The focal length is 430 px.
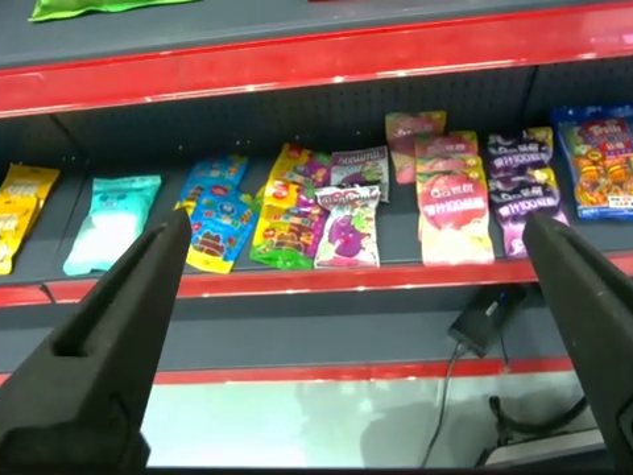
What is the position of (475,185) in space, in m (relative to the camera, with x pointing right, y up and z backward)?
(0.256, 0.082, -0.687)

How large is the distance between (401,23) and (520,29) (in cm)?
9.2

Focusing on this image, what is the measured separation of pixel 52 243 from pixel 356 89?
60.3cm

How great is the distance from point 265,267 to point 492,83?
49.1cm

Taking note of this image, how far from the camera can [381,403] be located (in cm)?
100.1

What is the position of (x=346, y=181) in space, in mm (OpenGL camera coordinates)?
(53, 96, -757)

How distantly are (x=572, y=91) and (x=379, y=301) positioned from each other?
58.0 centimetres

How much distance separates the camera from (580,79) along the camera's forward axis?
711 millimetres

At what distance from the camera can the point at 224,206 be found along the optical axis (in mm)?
754

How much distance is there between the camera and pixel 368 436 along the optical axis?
97.6 cm

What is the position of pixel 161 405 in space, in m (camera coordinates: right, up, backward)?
(-0.388, -0.424, -1.079)

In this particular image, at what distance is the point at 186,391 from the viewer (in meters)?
1.083

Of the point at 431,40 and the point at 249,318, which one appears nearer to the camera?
the point at 431,40

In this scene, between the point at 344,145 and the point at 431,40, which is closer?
the point at 431,40

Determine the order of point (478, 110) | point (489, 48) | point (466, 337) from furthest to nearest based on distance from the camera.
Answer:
point (466, 337) → point (478, 110) → point (489, 48)

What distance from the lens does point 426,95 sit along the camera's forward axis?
2.459ft

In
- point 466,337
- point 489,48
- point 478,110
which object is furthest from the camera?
point 466,337

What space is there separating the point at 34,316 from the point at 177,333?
0.381 meters

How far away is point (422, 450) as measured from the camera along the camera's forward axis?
0.946 meters

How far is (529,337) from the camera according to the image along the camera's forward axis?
962 mm

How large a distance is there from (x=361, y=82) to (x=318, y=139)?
0.142 metres

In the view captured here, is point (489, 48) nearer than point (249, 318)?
Yes

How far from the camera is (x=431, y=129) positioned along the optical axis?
0.787 m
